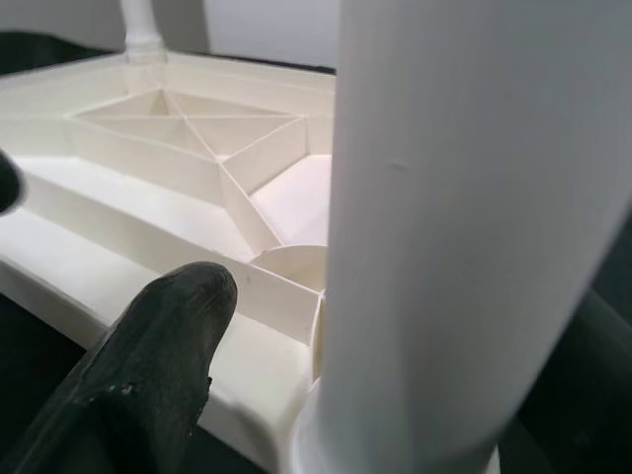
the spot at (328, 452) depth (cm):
8
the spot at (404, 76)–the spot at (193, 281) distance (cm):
6
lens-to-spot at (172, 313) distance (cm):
7
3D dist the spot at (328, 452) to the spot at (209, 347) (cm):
3
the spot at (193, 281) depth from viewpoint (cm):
8
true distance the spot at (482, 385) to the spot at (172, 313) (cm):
5
